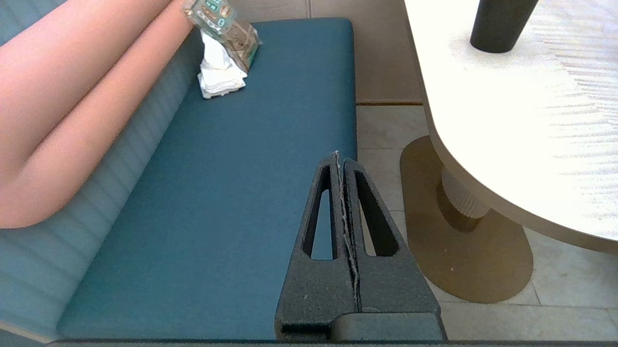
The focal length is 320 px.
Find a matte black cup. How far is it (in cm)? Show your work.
Location: (503, 15)
Edges: (476, 16), (523, 28)
Apparent size = √((523 - 476)² + (28 - 16)²) = 49 px
Real size ≈ 6.4 cm
Distance = focal length × real size / apparent size = 320 × 6.4 / 49 = 41.8 cm
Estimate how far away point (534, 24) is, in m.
0.504
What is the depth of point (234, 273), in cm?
59.2
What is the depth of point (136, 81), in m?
0.701
